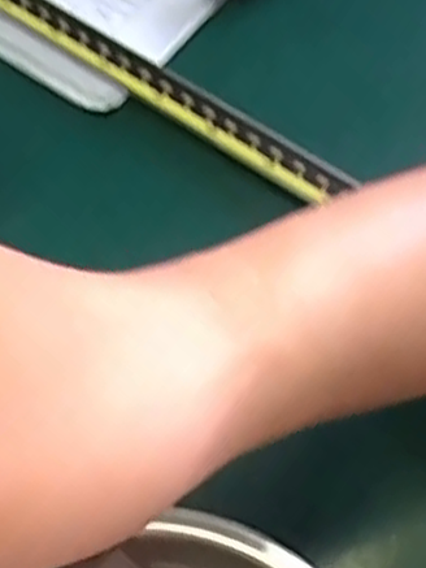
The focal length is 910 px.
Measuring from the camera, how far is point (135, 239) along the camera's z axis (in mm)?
332

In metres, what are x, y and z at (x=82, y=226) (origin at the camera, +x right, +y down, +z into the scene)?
(-0.047, -0.021, 0.337)

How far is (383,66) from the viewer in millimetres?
375

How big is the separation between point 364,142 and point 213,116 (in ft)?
0.273

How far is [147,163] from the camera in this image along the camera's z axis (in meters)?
0.336

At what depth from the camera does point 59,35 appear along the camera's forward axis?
351 millimetres

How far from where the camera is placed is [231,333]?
0.483 feet

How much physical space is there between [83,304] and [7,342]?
0.055ft

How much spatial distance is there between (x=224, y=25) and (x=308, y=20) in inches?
1.37

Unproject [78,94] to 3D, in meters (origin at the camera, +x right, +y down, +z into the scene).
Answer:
(-0.049, -0.070, 0.345)

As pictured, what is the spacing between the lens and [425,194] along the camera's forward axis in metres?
0.192

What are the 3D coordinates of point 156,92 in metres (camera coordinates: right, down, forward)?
(-0.020, -0.070, 0.337)

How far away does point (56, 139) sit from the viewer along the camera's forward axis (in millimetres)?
347

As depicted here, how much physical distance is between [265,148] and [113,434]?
0.697ft

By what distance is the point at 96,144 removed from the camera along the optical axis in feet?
1.123

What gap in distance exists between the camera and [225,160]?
32.8 centimetres

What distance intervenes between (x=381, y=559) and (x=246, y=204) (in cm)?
15.6
